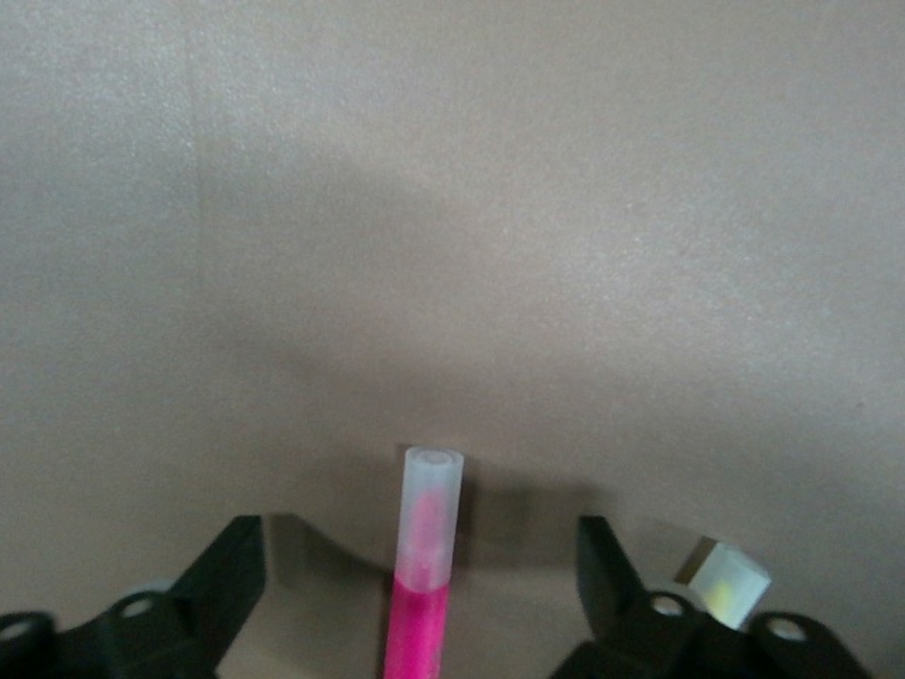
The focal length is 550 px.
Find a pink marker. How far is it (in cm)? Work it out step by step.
Location: (431, 481)
Edge pixels: (397, 561), (450, 567)
Size in the image = sqrt((450 - 397)^2 + (567 - 561)^2) = 53 px
Physical size: about 1.5 cm
Depth = focal length * physical size / size in the image = 550 * 1.5 / 53 = 15.6 cm
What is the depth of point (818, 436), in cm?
15.1
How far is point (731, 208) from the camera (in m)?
0.140
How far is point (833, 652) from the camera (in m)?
0.091
